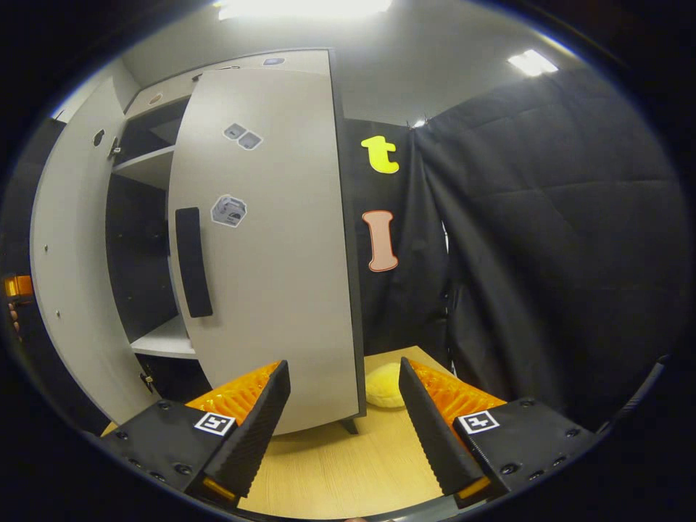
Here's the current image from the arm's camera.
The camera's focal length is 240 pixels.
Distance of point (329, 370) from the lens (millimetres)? 341mm
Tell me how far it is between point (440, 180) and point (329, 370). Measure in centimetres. 110.0cm
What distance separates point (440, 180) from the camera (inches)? 41.5in
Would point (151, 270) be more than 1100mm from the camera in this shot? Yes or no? no
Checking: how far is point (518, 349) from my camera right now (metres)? 0.651m
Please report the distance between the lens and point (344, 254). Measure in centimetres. 34.2cm
